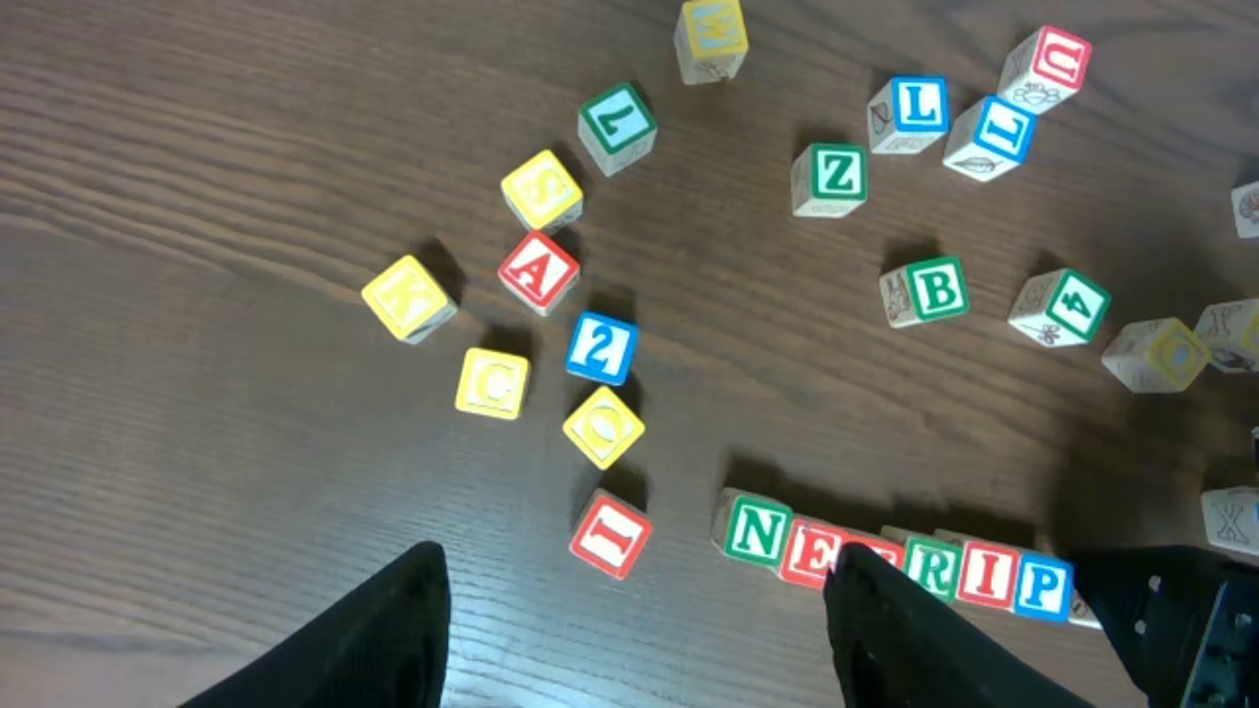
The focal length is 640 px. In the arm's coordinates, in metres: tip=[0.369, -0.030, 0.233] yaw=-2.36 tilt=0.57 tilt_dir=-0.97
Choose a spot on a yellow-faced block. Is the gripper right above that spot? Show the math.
Yellow-faced block: at (604, 429)
Spot straight below the gripper: (577, 466)
Offset right in the image ≈ 0.011 m
Offset up in the image ≈ 0.020 m
Image right, in the arm's axes = (cos(yaw), sin(yaw)) = (cos(-2.36), sin(-2.36)) = (-0.710, -0.704)
Image up, in the arm's axes = (-sin(yaw), cos(yaw)) = (0.704, -0.710)
Move = offset right × image right + offset up × image up = 0.011 × (-0.710, -0.704) + 0.020 × (0.704, -0.710) = (0.006, -0.022) m
New position = tip + move = (0.369, -0.030) + (0.006, -0.022) = (0.375, -0.052) m
Length of the move = √(0.006² + (-0.022)²) = 0.023 m
Lined up (within 0.02 m)? 0.023 ≥ 0.02, so no
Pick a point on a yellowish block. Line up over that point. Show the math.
Yellowish block: at (408, 301)
Spot straight below the gripper: (577, 466)
Offset right in the image ≈ -0.083 m
Offset up in the image ≈ 0.078 m
Image right, in the arm's axes = (cos(yaw), sin(yaw)) = (cos(-2.36), sin(-2.36)) = (-0.710, -0.704)
Image up, in the arm's axes = (-sin(yaw), cos(yaw)) = (0.704, -0.710)
Move = offset right × image right + offset up × image up = -0.083 × (-0.710, -0.704) + 0.078 × (0.704, -0.710) = (0.114, 0.003) m
New position = tip + move = (0.369, -0.030) + (0.114, 0.003) = (0.483, -0.027) m
Length of the move = √(0.114² + 0.003²) = 0.114 m
Lined up to begin with (within 0.02 m)? 0.114 ≥ 0.02, so no
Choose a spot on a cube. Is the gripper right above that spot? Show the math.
Cube: at (1065, 301)
Spot straight below the gripper: (577, 466)
Offset right in the image ≈ 0.253 m
Offset up in the image ≈ 0.089 m
Image right, in the arm's axes = (cos(yaw), sin(yaw)) = (cos(-2.36), sin(-2.36)) = (-0.710, -0.704)
Image up, in the arm's axes = (-sin(yaw), cos(yaw)) = (0.704, -0.710)
Move = offset right × image right + offset up × image up = 0.253 × (-0.710, -0.704) + 0.089 × (0.704, -0.710) = (-0.117, -0.241) m
New position = tip + move = (0.369, -0.030) + (-0.117, -0.241) = (0.252, -0.271) m
Length of the move = √((-0.117)² + (-0.241)²) = 0.268 m
Lined up (within 0.02 m)? 0.268 ≥ 0.02, so no
